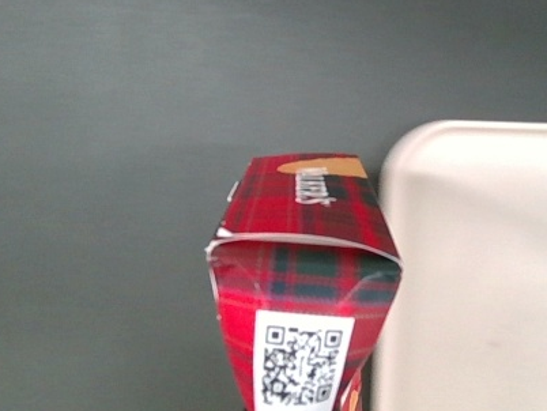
**The spot at column 399, row 358 nearer to the lens than the spot at column 294, row 199? Answer in JSON.**
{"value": false}

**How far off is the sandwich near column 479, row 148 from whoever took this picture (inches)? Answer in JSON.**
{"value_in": null}

